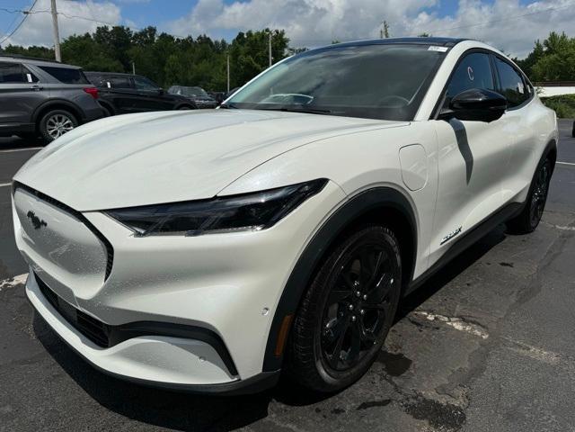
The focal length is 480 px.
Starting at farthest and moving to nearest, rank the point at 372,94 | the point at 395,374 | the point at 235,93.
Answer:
the point at 235,93 > the point at 372,94 > the point at 395,374

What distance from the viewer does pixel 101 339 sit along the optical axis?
1.82 meters

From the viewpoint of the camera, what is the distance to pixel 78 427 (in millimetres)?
1902

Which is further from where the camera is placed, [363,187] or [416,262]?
[416,262]

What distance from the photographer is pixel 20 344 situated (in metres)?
2.47

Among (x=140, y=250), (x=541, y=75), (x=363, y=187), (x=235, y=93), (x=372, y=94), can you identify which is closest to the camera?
(x=140, y=250)

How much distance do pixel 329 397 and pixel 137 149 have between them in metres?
1.34

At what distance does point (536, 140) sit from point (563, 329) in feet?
5.78

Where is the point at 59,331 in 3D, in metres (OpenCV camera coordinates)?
(-0.93, 0.47, 1.96)

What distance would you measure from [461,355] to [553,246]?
2311mm

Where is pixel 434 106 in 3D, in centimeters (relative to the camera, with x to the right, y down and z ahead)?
(78, -58, 253)

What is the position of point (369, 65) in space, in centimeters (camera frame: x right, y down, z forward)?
(52, -94, 300)

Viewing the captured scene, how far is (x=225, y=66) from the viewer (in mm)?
69250

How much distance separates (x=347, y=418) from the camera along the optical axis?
1.97m

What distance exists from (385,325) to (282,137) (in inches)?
40.8

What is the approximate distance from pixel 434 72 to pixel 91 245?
6.74 feet

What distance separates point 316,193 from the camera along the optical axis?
1.70m

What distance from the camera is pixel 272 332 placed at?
166 centimetres

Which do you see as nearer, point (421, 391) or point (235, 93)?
point (421, 391)

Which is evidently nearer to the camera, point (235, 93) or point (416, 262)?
point (416, 262)

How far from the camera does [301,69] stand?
3.37 m

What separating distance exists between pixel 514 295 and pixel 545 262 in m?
0.85

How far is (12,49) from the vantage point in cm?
7469
